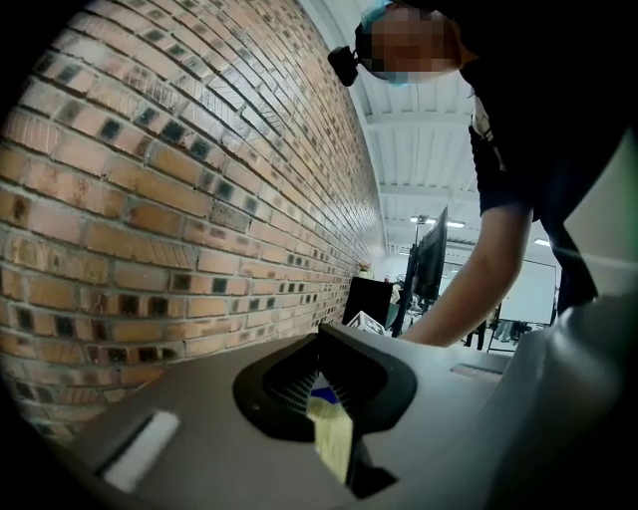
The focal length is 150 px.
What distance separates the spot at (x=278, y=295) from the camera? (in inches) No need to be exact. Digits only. 23
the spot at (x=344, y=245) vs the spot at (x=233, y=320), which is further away spot at (x=344, y=245)
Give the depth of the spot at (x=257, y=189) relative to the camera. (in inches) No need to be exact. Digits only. 17
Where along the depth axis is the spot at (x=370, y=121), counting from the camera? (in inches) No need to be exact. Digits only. 53
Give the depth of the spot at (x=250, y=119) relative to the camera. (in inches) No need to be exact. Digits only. 13
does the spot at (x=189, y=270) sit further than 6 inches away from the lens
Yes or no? Yes.
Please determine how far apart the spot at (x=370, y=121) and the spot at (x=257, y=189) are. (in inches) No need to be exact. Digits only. 70
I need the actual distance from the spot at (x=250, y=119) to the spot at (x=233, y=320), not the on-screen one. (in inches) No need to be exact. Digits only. 24
